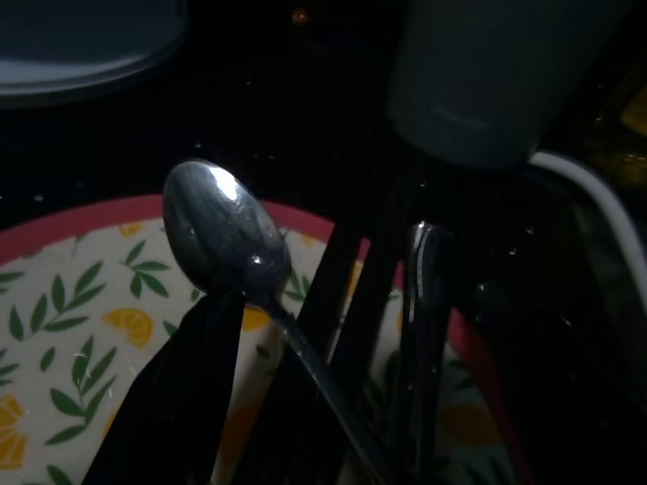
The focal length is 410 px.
Which is at less depth: the spot at pixel column 351, row 333 or the spot at pixel column 431, row 271?
Closer: the spot at pixel column 431, row 271
Is the spot at pixel column 567, row 200 or is the spot at pixel column 22, row 386 the farther one from the camera?
That would be the spot at pixel column 567, row 200.
What's the as-the-crow-flies distance from the spot at pixel column 369, row 356 to the spot at pixel column 431, row 271?
Around 1.4 inches, point to point.
Which is further off, the spot at pixel column 369, row 356 or the spot at pixel column 248, row 156?
The farther one is the spot at pixel column 248, row 156.
How distant is the spot at pixel column 567, row 200 from the spot at pixel column 248, row 156?
That's roughly 8.2 inches.
Camera-to-spot at pixel column 386, row 331 range?
That's 5.8 inches.
The spot at pixel column 22, row 386 to the spot at pixel column 386, row 331, how far?
Around 4.6 inches, point to point.
